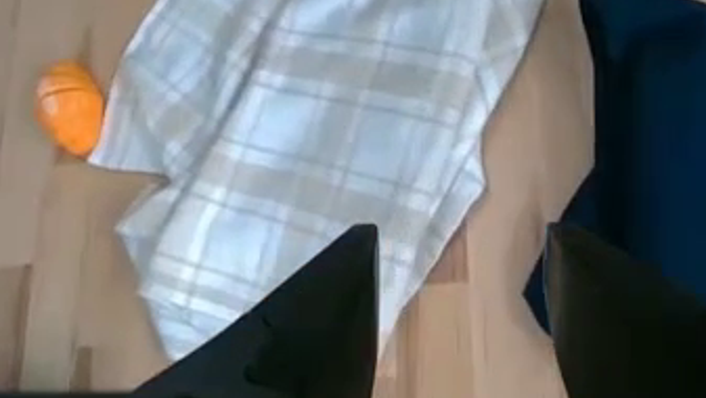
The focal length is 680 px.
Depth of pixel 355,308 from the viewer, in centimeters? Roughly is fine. 8 cm
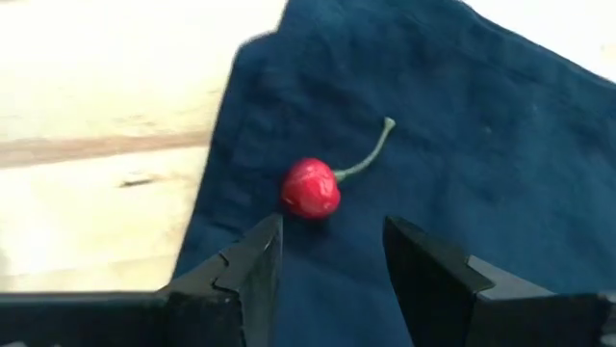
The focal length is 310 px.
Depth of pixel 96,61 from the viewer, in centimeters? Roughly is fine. 12 cm
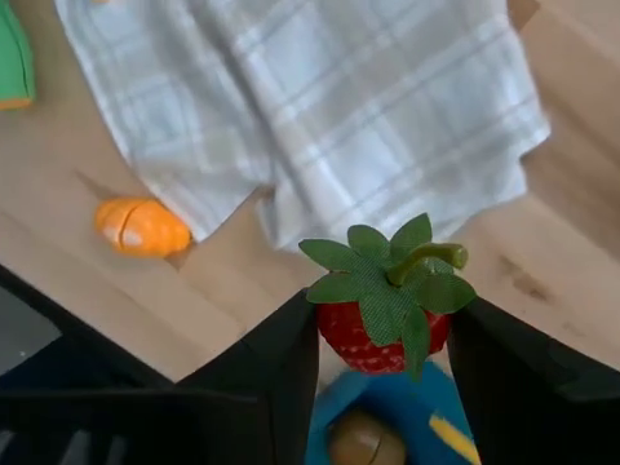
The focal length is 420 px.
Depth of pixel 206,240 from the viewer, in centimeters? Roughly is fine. 34 cm
